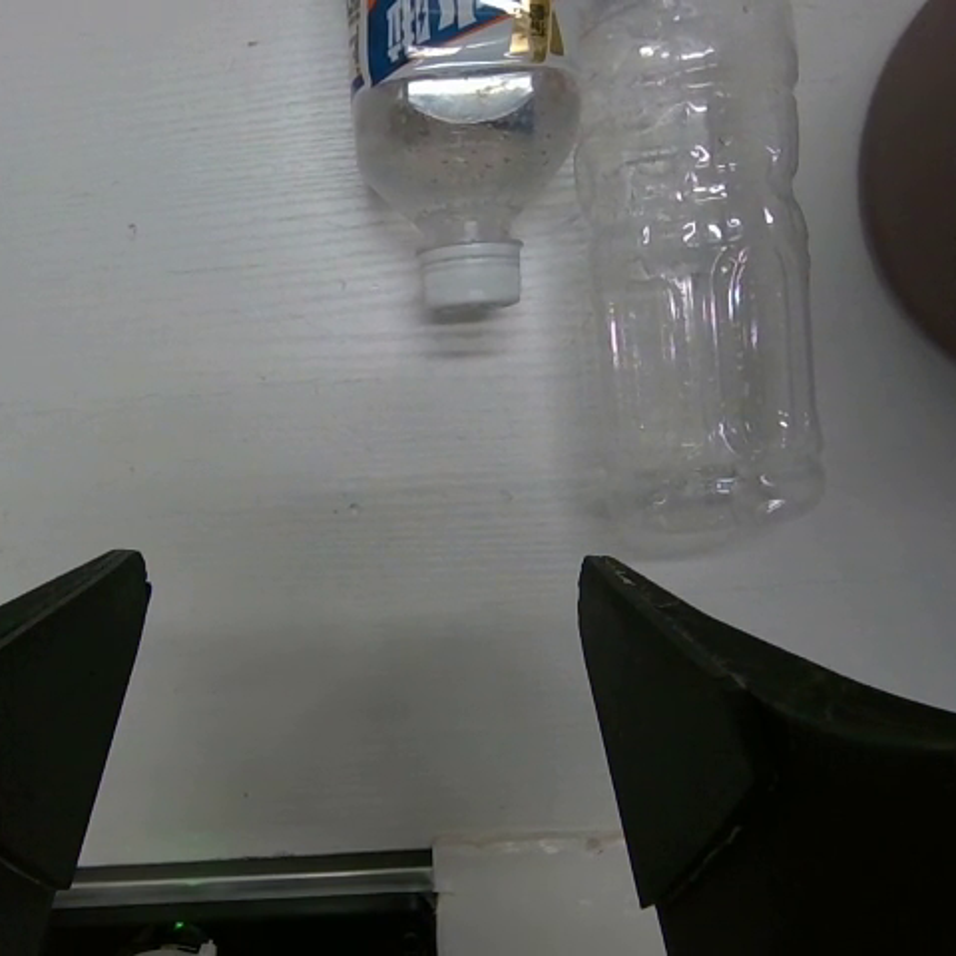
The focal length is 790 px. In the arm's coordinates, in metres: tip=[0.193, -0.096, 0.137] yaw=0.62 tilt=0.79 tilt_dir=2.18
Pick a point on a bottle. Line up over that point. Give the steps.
Bottle: at (465, 84)
Going straight down, the gripper lands at: (372, 498)
Offset right in the image ≈ 0.026 m
Offset up in the image ≈ 0.117 m
Image right, in the arm's axes = (cos(yaw), sin(yaw)) = (cos(0.62), sin(0.62)) = (0.814, 0.581)
Image up, in the arm's axes = (-sin(yaw), cos(yaw)) = (-0.581, 0.814)
Move = offset right × image right + offset up × image up = 0.026 × (0.814, 0.581) + 0.117 × (-0.581, 0.814) = (-0.047, 0.110) m
Target = tip + move = (0.193, -0.096) + (-0.047, 0.110) = (0.146, 0.014) m
Length of the move = √((-0.047)² + 0.110²) = 0.120 m
Lined up to begin with (within 0.02 m)? 0.120 ≥ 0.02, so no
